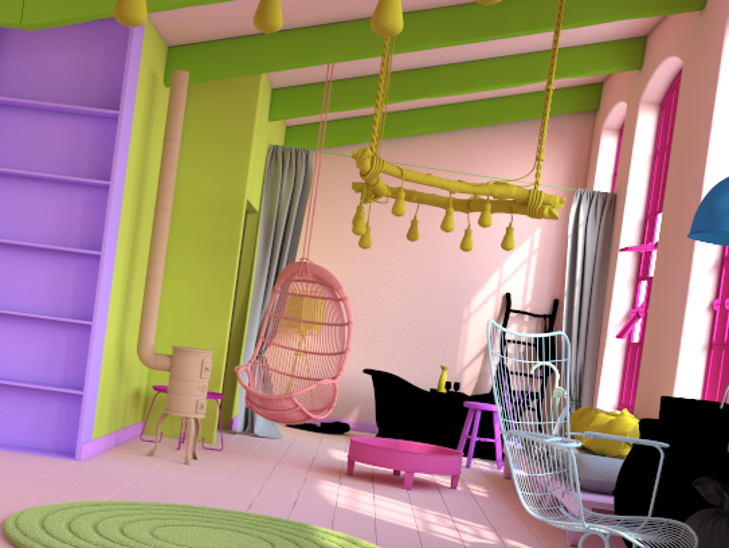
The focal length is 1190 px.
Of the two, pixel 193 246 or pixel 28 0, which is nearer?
pixel 28 0

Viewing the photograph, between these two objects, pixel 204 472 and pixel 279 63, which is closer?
pixel 204 472

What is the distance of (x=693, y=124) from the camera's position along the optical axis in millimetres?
9011

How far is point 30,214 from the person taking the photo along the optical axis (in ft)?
26.6

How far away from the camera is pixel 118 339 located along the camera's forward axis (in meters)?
8.62

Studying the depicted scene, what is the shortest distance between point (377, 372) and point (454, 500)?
3.61 metres

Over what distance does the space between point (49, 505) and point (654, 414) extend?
4.82 m

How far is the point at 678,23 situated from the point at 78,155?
16.5 feet

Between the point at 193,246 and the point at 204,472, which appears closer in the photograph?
the point at 204,472

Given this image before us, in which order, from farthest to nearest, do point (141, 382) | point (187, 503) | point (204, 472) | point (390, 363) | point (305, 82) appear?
1. point (390, 363)
2. point (305, 82)
3. point (141, 382)
4. point (204, 472)
5. point (187, 503)

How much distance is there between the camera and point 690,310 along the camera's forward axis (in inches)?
333

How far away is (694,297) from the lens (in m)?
8.46

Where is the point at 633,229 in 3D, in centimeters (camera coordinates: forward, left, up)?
(1109, -244, 40)

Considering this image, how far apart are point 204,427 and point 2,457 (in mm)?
2680

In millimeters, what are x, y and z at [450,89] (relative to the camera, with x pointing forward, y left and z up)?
(11190, -784, 1692)

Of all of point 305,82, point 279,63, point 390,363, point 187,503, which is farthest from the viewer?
point 390,363

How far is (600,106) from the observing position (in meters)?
13.1

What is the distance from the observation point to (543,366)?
12945 millimetres

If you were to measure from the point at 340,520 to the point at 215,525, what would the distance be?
123 cm

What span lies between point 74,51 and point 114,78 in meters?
0.33

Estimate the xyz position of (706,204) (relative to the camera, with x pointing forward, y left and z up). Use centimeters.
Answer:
(505, -141, 28)

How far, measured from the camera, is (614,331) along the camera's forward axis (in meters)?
11.0

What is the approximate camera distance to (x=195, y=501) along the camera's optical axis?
22.4 feet
